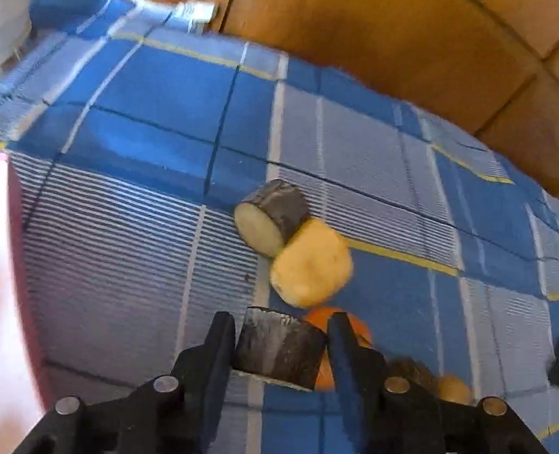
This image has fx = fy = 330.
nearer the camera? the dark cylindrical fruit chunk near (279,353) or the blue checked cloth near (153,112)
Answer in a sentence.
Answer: Between the dark cylindrical fruit chunk near (279,353) and the blue checked cloth near (153,112), the one that comes first in depth is the dark cylindrical fruit chunk.
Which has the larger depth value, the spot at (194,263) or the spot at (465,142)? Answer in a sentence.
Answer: Of the spot at (194,263) and the spot at (465,142), the more remote from the camera is the spot at (465,142).
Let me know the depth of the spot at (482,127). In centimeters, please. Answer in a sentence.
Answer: Relative to the camera, the spot at (482,127) sits at a depth of 41.9 centimeters.
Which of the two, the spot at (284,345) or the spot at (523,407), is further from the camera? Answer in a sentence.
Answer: Of the spot at (284,345) and the spot at (523,407), the one with the larger depth is the spot at (523,407).
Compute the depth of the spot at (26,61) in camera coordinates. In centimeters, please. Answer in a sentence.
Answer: From the lens, the spot at (26,61) is about 19.3 centimeters away.
